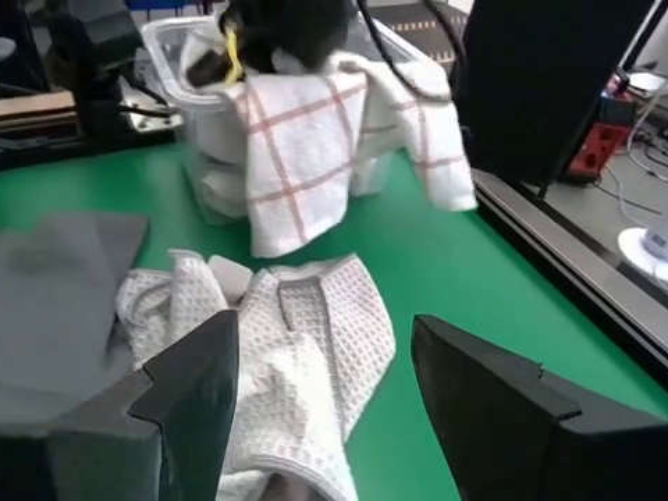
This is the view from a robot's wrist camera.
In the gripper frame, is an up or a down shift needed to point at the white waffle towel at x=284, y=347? down
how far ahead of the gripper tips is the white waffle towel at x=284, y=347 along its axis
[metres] 0.170
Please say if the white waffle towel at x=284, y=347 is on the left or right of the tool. left
